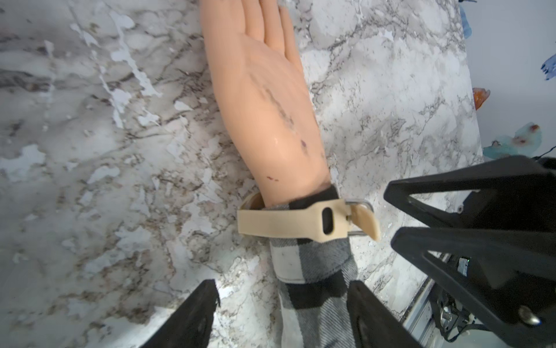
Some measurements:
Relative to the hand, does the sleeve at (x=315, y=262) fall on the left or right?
right

